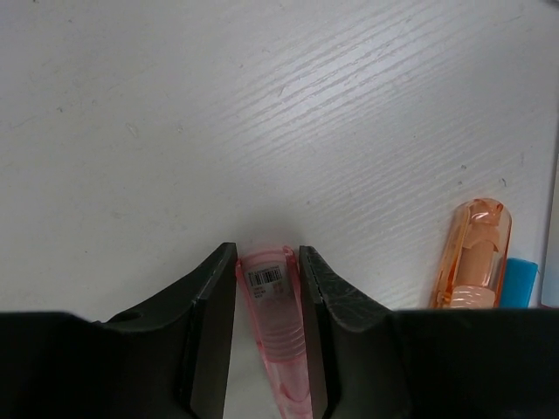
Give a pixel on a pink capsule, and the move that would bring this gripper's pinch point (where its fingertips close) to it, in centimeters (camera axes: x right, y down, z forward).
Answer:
(275, 323), offset (0.3, 3.1, -0.2)

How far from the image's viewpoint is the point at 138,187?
15.0 centimetres

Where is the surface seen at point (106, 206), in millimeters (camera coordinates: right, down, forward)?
(-78, -4, 151)

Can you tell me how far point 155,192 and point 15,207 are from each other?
64 mm

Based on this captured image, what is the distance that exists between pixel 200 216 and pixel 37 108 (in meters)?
0.085

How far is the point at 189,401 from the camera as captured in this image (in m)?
0.071

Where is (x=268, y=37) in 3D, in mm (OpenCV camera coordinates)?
(-6, -75, 144)

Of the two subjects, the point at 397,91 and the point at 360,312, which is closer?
the point at 360,312

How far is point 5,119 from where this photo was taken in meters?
0.148

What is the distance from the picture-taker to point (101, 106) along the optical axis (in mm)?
147

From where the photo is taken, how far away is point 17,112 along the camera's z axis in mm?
148

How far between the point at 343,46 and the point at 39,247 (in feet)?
0.529

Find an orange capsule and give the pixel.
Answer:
(476, 253)

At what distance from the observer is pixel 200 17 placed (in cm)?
14.3

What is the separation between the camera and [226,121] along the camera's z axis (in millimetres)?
147

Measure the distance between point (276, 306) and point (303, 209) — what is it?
0.044m

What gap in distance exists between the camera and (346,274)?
15.3 cm
